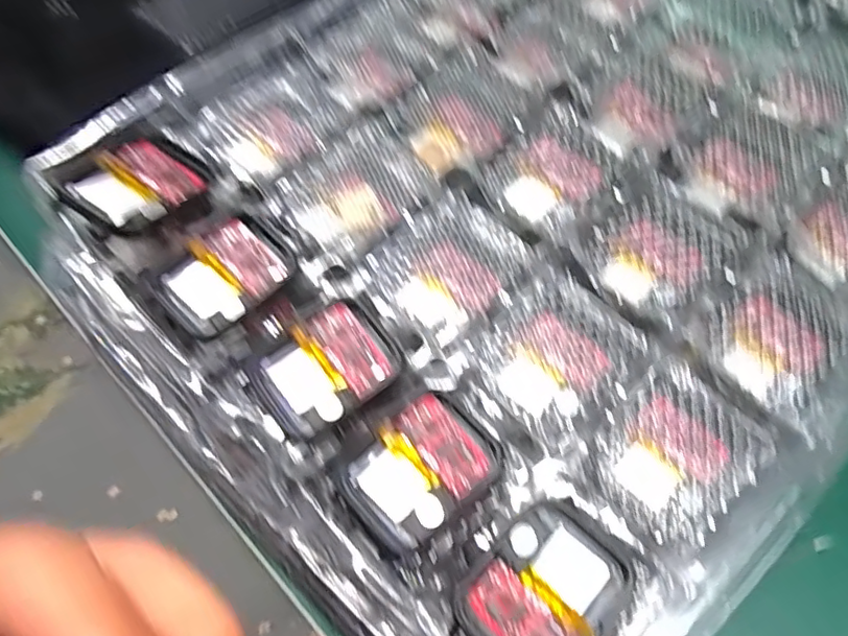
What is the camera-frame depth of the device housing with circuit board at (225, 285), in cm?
20.5
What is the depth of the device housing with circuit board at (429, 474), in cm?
17.7
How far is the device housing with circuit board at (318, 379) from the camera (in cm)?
19.1
